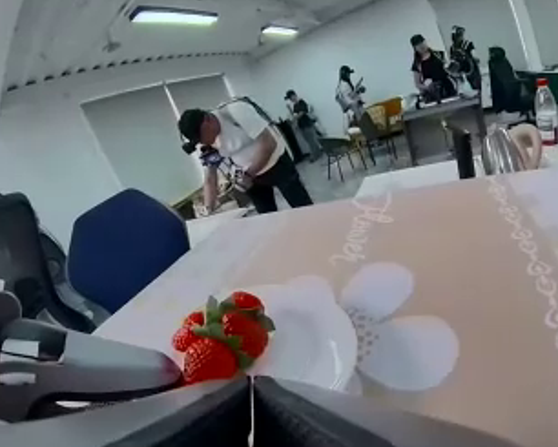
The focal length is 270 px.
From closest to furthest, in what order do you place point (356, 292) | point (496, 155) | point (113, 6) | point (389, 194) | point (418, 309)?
point (418, 309)
point (356, 292)
point (389, 194)
point (496, 155)
point (113, 6)

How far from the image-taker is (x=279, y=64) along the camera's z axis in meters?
4.812

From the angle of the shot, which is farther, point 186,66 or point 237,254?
point 186,66

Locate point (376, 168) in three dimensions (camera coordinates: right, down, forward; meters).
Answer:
(1.280, -0.720, 3.529)

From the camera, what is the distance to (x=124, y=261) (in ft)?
2.697

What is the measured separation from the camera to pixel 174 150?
411.7 centimetres

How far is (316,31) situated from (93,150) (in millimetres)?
4197

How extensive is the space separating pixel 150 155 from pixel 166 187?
52.9cm

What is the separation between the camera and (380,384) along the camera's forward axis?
0.150 metres

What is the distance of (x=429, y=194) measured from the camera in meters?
0.341

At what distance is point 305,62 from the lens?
15.350 feet

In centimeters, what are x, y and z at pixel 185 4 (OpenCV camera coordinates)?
(-102.7, -257.4, 264.3)

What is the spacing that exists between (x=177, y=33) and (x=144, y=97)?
1064 millimetres

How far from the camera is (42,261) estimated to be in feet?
2.486

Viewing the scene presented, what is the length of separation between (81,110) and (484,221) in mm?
4118

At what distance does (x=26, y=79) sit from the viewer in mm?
2238

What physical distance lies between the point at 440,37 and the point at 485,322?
5.488 metres

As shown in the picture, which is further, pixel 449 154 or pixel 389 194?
pixel 449 154

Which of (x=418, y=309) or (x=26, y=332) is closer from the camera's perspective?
(x=26, y=332)

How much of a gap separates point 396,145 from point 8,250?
4329 millimetres

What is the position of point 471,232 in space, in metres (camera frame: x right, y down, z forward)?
(0.187, 0.007, 0.242)

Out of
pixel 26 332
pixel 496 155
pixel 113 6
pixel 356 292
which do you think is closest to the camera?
pixel 26 332

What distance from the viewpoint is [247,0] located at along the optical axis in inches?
124.17
